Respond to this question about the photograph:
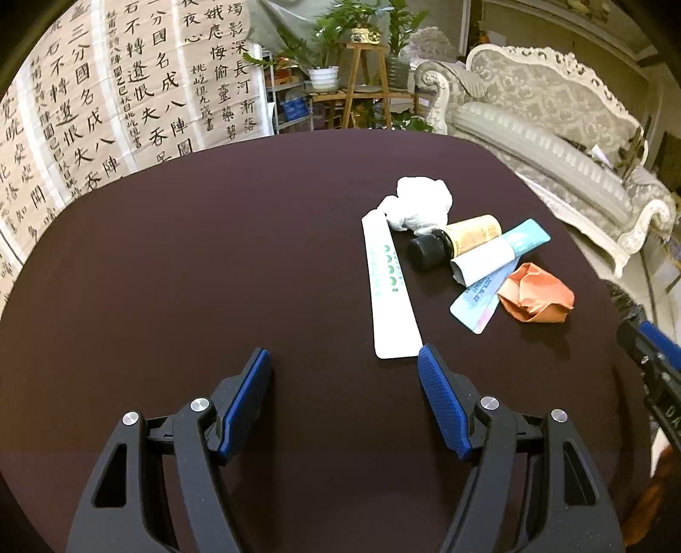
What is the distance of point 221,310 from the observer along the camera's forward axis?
0.451 feet

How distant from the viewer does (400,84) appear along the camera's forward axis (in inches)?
42.43

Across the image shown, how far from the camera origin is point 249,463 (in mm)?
90

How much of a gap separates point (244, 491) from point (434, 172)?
0.959 feet

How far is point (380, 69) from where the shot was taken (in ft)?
3.161

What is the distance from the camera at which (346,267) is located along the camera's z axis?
0.517ft

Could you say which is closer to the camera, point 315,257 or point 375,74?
point 315,257

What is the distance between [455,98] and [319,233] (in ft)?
5.376

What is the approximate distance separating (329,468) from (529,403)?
0.106m

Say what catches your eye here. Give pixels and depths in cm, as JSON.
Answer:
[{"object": "black cap", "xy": [427, 252], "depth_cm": 14.3}, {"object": "pale blue packet", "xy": [478, 304], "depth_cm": 13.8}, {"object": "crumpled orange paper", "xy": [536, 293], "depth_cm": 12.6}, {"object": "dark table", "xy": [212, 277], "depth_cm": 15.2}, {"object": "long white paper strip", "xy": [390, 289], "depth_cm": 14.4}, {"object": "crumpled white tissue", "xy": [419, 202], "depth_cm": 15.7}]

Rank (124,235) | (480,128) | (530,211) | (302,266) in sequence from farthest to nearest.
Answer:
(480,128) → (530,211) → (124,235) → (302,266)

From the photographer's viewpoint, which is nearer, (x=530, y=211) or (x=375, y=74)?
(x=530, y=211)

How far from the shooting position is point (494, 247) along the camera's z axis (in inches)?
5.61

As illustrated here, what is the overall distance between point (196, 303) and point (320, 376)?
8.8 centimetres

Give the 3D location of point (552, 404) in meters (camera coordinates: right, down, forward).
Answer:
(0.116, 0.065, 0.100)

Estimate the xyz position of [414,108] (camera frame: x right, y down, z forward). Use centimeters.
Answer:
(72.9, -186.7, 219.4)

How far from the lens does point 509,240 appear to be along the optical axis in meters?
0.146

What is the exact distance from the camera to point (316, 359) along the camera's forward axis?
0.400 feet
